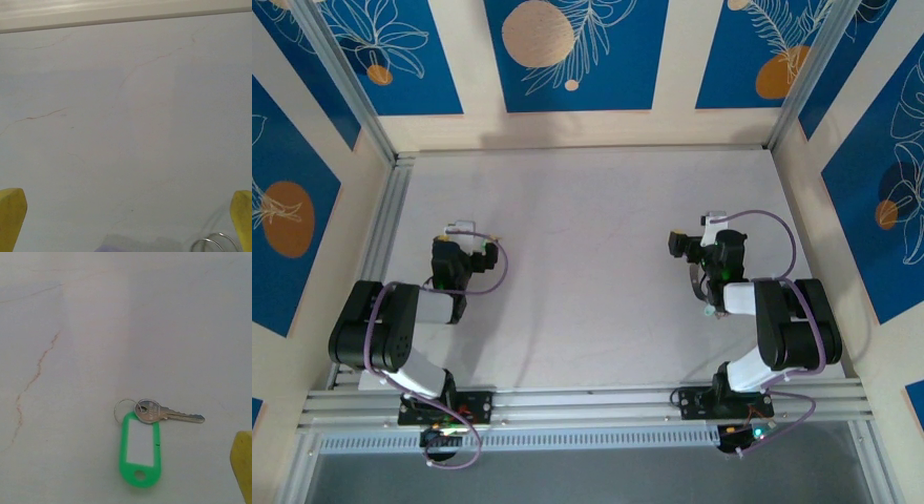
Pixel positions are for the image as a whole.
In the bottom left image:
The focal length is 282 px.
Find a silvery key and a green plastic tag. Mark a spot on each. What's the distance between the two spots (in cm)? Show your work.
Silvery key: pixel (171, 415), depth ≈ 17.3 cm
Green plastic tag: pixel (141, 448), depth ≈ 15.6 cm
Difference in the image plane ≈ 2.6 cm
Depth difference = 17.3 - 15.6 = 1.7 cm
Straight-line distance = √(difference in the image plane² + depth difference²) = √(2.6² + 1.7²) = 3.1 cm
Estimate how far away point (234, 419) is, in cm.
16.7
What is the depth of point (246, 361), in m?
0.195
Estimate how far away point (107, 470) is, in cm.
15.6
